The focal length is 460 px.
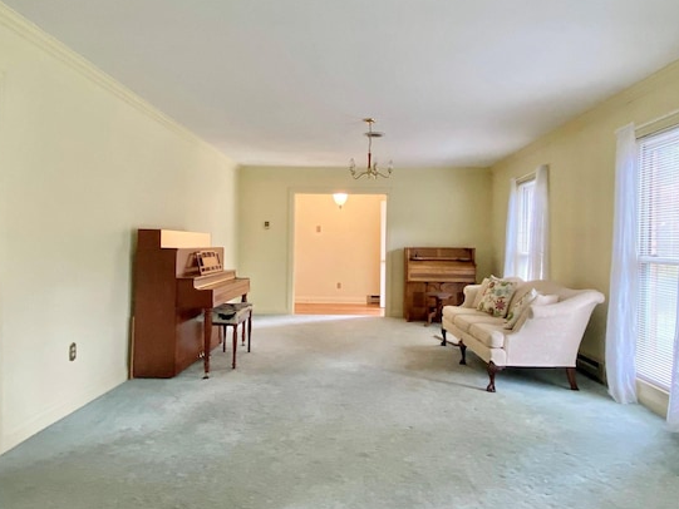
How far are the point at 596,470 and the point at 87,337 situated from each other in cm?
324

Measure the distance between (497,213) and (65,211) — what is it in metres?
5.74

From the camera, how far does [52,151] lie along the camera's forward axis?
2.77 meters

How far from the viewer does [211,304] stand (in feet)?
12.6

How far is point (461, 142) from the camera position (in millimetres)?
5213

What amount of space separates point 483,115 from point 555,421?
261 cm

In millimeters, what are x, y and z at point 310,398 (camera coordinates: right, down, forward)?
(-211, 1057, 3397)

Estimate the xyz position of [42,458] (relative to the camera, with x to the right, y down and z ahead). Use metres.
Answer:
(-1.53, 1.05, 2.40)

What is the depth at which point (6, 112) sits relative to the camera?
7.92ft

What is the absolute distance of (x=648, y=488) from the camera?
214 centimetres

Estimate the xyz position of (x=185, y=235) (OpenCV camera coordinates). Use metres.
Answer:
(-1.47, -0.19, 4.36)

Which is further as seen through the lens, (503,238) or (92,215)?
(503,238)

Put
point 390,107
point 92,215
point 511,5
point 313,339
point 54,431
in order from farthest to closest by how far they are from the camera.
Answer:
point 313,339
point 390,107
point 92,215
point 54,431
point 511,5

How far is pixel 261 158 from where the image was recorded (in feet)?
21.2

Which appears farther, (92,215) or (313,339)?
(313,339)

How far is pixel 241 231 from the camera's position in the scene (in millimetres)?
7322

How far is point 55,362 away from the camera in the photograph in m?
2.88

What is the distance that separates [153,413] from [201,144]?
3.31 meters

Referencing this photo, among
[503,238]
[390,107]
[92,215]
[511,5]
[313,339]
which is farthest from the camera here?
[503,238]

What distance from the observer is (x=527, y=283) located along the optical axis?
464 cm

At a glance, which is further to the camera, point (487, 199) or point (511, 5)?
point (487, 199)

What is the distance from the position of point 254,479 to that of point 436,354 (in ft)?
9.60

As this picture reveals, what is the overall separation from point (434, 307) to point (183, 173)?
3.94 m
